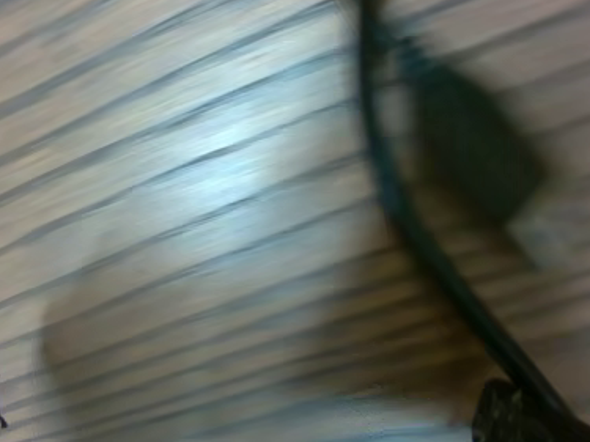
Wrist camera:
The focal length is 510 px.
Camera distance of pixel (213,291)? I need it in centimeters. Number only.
11.0
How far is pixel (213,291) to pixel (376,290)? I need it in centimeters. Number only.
3.5
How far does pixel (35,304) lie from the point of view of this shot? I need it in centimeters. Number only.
11.3
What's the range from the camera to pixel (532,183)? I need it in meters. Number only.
0.104
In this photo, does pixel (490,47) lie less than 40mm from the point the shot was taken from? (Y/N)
N
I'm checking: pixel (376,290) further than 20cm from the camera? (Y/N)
N
